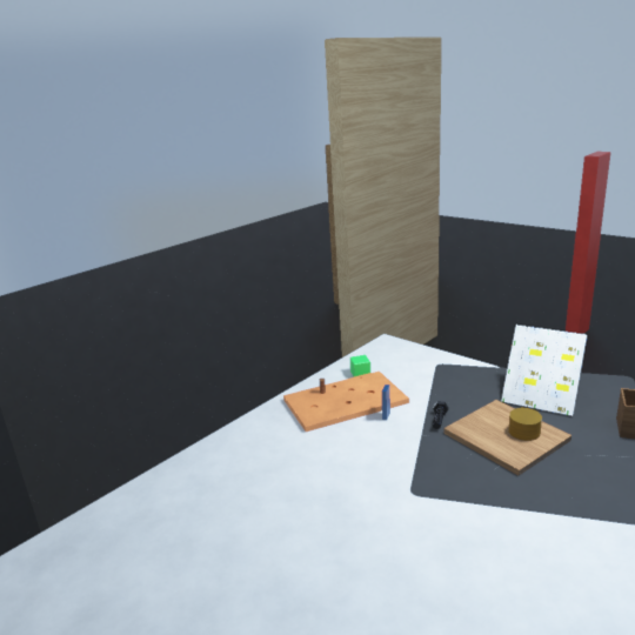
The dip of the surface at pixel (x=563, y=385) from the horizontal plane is 52°.
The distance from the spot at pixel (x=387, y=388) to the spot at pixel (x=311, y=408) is 6.1 in.
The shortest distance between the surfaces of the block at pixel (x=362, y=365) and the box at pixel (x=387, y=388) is 5.7 in.
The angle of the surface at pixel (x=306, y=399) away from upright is 90°.
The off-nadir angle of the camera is 67°.
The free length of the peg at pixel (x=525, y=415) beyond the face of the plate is 1.3 in.
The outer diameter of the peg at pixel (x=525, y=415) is 2.1 in.
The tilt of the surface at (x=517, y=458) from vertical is 90°.
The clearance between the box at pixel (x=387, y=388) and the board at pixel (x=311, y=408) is 0.3 in.
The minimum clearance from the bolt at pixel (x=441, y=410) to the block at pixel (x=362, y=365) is 7.3 in.
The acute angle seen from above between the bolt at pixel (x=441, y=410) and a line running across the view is 72°.
